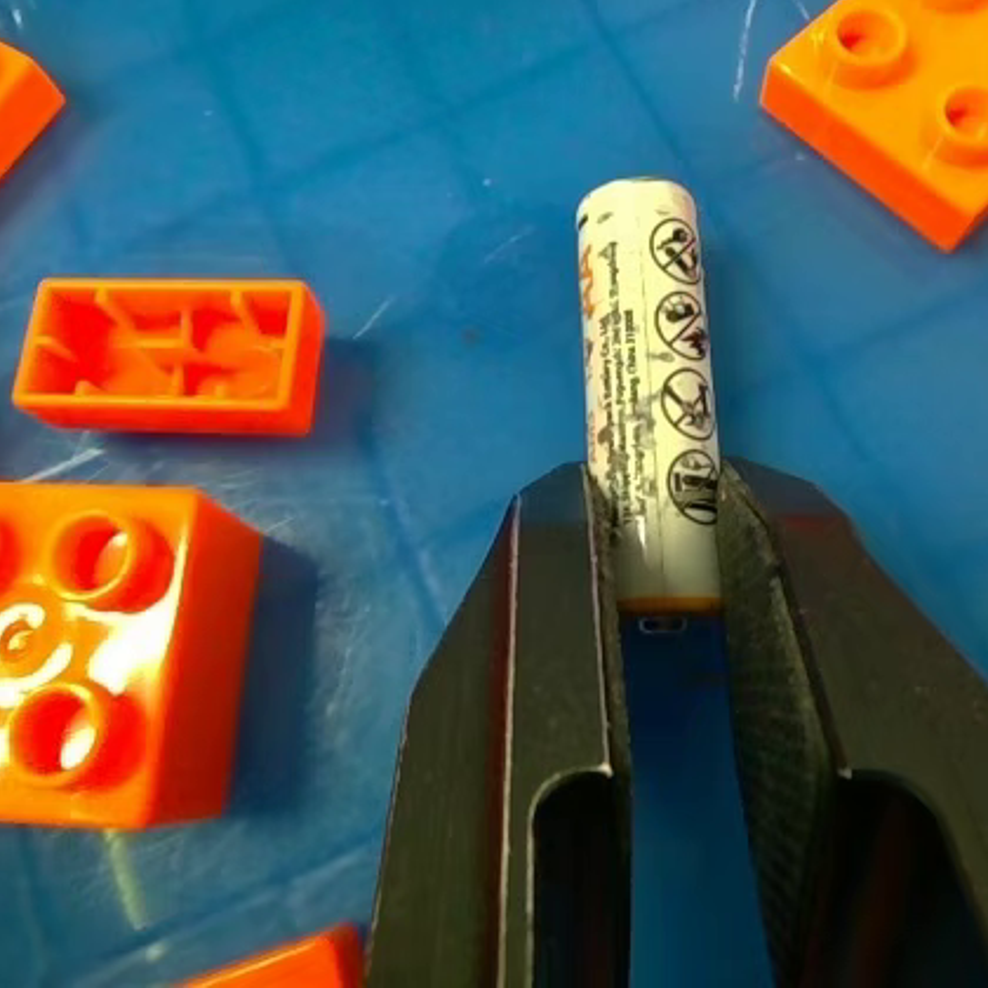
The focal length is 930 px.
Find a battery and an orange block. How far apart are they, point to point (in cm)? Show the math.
Battery: pixel (650, 394), depth ~ 10.0 cm
Orange block: pixel (953, 69), depth ~ 11.5 cm
Gap across the image ~ 5.8 cm
Depth gap = 11.5 - 10.0 = 1.5 cm
Distance = sqrt(gap across the image**2 + depth gap**2) = sqrt(5.8**2 + 1.5**2) = 6.0 cm
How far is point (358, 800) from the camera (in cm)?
9.9
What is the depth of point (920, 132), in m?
0.113
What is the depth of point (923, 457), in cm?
10.9
